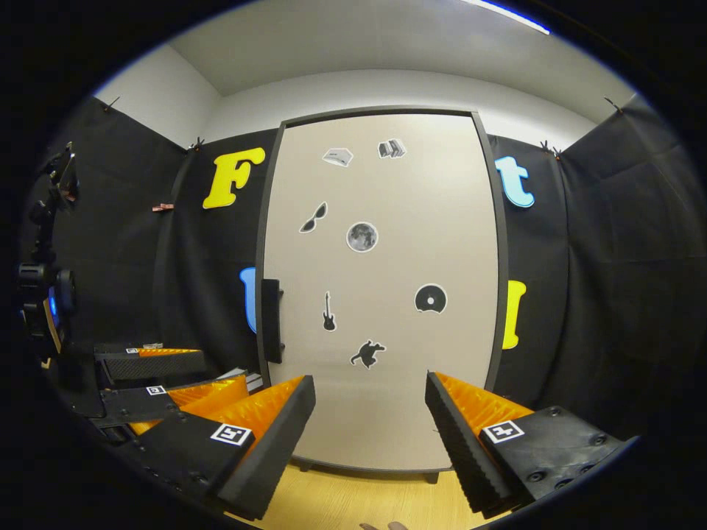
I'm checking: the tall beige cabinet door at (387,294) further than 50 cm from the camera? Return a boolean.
false
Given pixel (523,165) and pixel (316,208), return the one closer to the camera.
pixel (316,208)
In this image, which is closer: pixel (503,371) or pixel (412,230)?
pixel (412,230)
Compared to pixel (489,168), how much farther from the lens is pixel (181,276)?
51.0 cm
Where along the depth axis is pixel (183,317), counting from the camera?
76.6 cm
